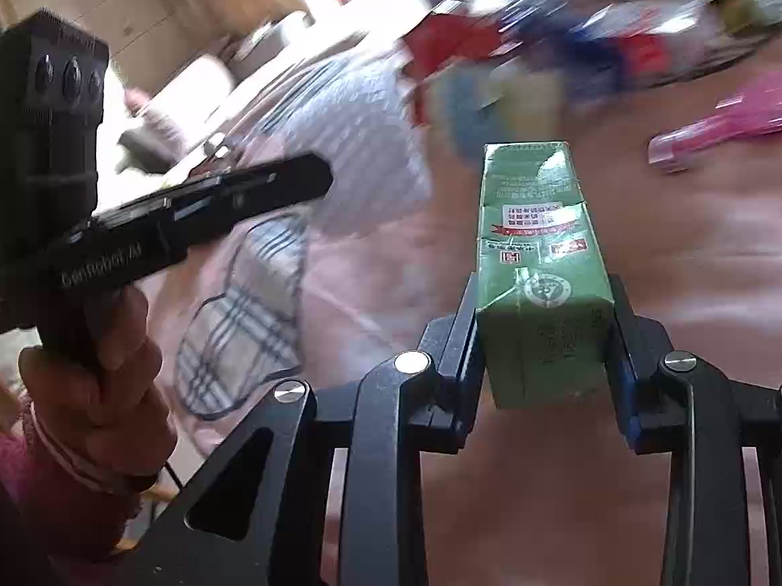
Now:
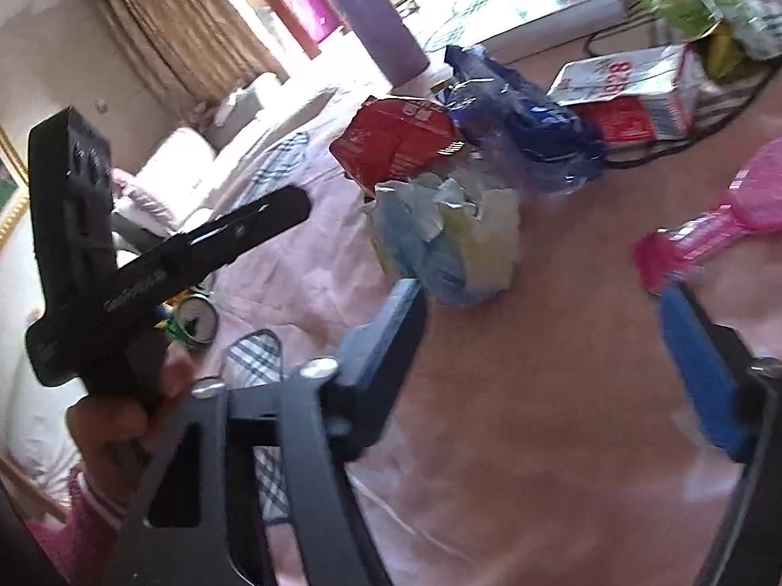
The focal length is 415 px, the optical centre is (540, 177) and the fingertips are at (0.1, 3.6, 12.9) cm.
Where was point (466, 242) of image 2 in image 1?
[511, 114]
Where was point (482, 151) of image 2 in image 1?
[529, 56]
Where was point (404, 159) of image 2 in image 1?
[462, 54]
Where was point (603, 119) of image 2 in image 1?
[630, 49]
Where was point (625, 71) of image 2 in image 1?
[654, 15]
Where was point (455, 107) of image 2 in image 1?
[507, 22]
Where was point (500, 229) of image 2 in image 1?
[540, 105]
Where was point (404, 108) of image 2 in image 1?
[464, 20]
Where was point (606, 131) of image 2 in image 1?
[631, 61]
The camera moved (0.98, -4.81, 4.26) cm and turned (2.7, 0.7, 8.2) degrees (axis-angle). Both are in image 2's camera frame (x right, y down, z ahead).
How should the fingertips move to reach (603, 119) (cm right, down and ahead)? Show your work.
Match in image 1: (630, 49)
Lens distortion: too large to triangulate
Depth ≈ 23.0 cm
Right of the camera = (x - centre x) × depth / focal length = (603 - 540) × 23.0 / 415 = 3.5 cm
Down from the camera = (y - centre y) × depth / focal length = (119 - 177) × 23.0 / 415 = -3.2 cm
From the fingertips = (right, down, depth) - fingertips = (3.5, -3.2, 23.0) - (0.1, 3.6, 12.9) = (3.4, -6.8, 10.1) cm
Between the fingers? no
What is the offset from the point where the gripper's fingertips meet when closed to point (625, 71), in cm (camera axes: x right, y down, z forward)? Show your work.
Match in image 1: (654, 15)
Lens distortion: too large to triangulate
Depth ≈ 22.9 cm
Right of the camera ≈ 4.9 cm
Down from the camera ≈ -6.1 cm
From the fingertips = (right, down, depth) - fingertips = (4.9, -6.1, 22.9) - (0.1, 3.6, 12.9) = (4.8, -9.7, 10.0) cm
Between the fingers? no
